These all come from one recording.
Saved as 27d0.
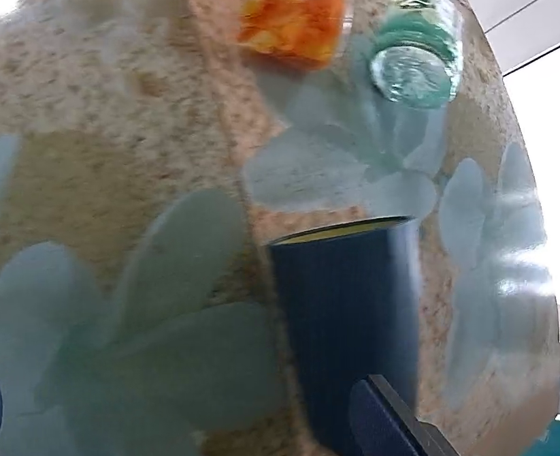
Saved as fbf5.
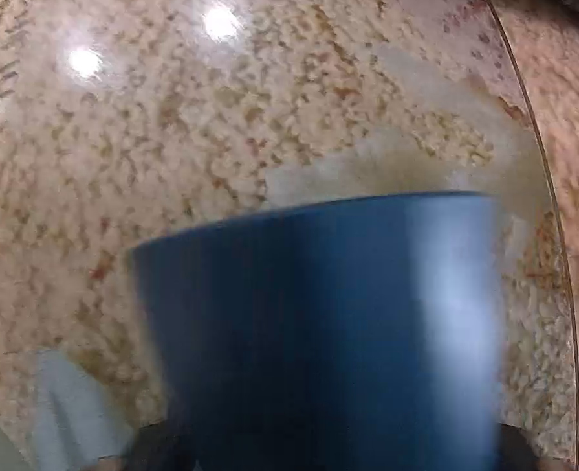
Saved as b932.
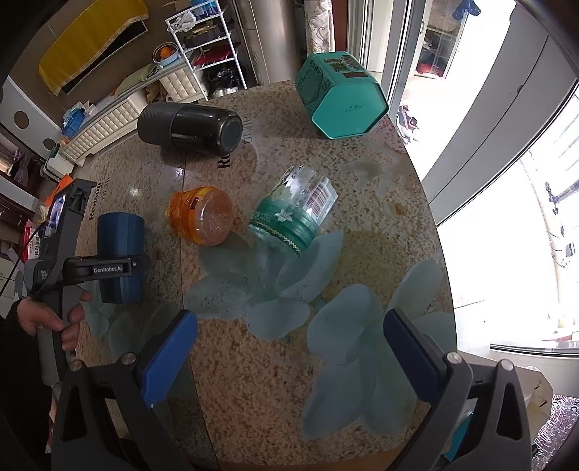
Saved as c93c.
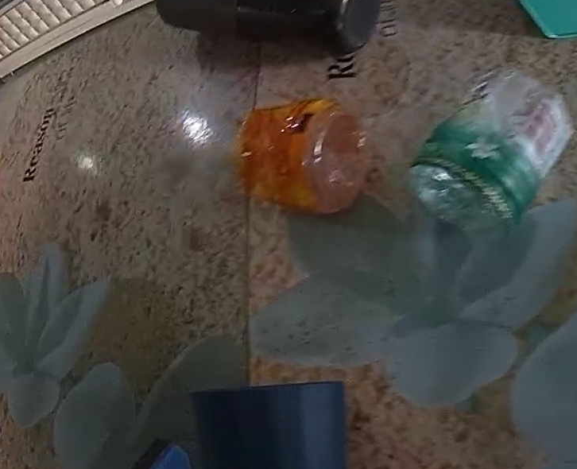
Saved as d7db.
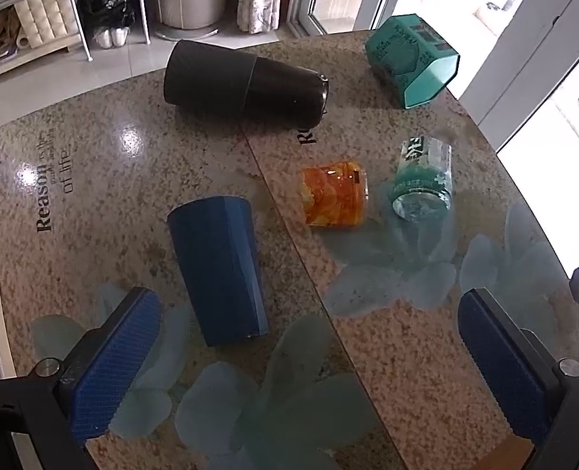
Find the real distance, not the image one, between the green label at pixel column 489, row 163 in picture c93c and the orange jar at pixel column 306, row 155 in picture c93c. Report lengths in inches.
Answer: It's about 3.6 inches.
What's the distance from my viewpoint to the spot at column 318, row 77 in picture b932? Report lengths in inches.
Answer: Its depth is about 8.1 inches.
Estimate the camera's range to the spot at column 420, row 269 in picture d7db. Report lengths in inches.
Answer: Roughly 14.4 inches.
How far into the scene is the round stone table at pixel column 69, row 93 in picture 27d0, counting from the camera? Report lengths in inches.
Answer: Estimated at 7.9 inches.
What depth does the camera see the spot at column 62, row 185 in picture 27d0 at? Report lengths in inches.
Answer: 7.6 inches, roughly.
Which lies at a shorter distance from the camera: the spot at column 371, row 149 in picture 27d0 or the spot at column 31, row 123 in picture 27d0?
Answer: Should be the spot at column 31, row 123 in picture 27d0.
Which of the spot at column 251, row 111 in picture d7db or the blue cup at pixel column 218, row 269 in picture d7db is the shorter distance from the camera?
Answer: It's the blue cup at pixel column 218, row 269 in picture d7db.
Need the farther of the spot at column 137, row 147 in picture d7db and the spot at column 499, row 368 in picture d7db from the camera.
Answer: The spot at column 137, row 147 in picture d7db.
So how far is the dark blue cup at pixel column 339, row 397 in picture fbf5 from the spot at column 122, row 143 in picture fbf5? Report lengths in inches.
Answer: I'd say 4.7 inches.
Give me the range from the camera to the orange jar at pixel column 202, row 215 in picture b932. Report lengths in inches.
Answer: 8.1 inches, roughly.
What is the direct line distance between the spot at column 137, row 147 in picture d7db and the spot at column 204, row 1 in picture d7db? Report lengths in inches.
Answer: Close to 54.3 inches.
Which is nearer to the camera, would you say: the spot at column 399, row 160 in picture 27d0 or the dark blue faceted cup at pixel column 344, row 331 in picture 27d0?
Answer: The dark blue faceted cup at pixel column 344, row 331 in picture 27d0 is nearer.
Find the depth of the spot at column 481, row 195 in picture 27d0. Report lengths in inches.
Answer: 13.0 inches, roughly.
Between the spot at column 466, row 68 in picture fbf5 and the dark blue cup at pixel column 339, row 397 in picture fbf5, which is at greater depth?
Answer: The spot at column 466, row 68 in picture fbf5, I'd say.
